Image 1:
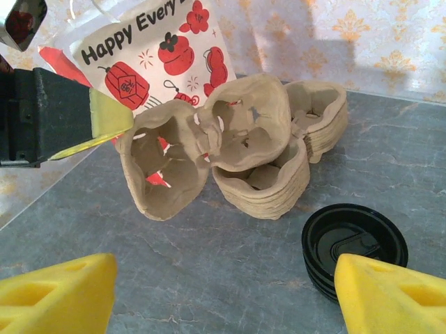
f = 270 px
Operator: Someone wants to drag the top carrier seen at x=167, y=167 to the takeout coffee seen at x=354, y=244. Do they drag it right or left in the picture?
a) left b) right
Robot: b
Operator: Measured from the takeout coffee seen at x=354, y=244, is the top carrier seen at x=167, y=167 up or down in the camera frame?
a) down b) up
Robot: b
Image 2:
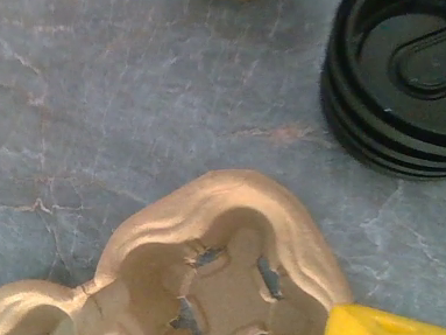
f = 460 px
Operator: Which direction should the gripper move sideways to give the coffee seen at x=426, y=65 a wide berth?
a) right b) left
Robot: b
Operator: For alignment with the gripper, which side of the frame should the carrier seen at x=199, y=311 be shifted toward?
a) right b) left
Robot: b
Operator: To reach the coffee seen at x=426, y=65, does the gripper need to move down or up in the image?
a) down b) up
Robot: b
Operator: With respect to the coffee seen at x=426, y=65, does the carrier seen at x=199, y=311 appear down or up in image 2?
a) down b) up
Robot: a
